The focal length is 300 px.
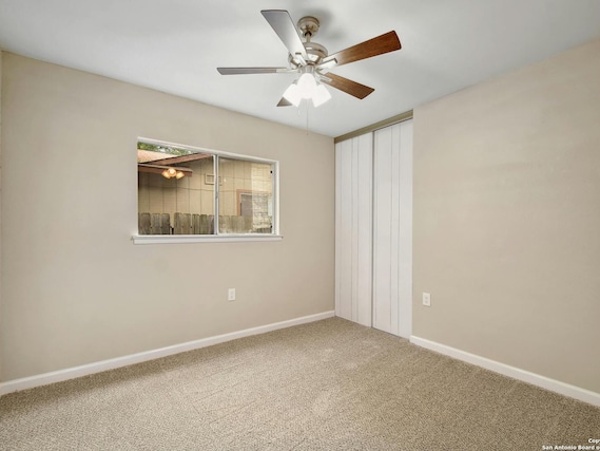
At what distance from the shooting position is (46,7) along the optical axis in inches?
65.8

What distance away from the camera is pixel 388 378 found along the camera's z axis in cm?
236

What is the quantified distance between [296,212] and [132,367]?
2.22 metres

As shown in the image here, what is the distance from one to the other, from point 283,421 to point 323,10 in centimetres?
239

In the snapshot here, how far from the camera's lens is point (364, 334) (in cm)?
334

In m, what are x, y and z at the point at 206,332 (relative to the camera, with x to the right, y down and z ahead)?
(-0.92, 1.04, 2.96)

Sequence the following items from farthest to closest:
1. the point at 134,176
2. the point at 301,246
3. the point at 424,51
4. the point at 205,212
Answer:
the point at 301,246 → the point at 205,212 → the point at 134,176 → the point at 424,51

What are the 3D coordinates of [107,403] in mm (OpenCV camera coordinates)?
(-1273, 1174, 1984)

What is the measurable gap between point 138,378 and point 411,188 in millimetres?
2969

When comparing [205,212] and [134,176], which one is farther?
[205,212]

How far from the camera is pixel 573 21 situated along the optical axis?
1.80 m

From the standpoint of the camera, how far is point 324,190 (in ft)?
12.9

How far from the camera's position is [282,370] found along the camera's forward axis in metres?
2.49

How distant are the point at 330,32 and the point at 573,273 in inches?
89.0

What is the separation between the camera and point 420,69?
2.32 metres

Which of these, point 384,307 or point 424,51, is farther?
point 384,307

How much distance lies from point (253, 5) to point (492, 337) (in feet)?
9.54

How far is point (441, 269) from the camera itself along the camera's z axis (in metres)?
2.84

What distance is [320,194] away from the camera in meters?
3.88

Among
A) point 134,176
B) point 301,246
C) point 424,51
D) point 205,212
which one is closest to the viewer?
point 424,51

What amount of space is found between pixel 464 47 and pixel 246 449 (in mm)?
2772

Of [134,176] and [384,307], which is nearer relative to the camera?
[134,176]

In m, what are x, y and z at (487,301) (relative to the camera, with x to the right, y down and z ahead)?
(1.54, 0.62, 2.53)
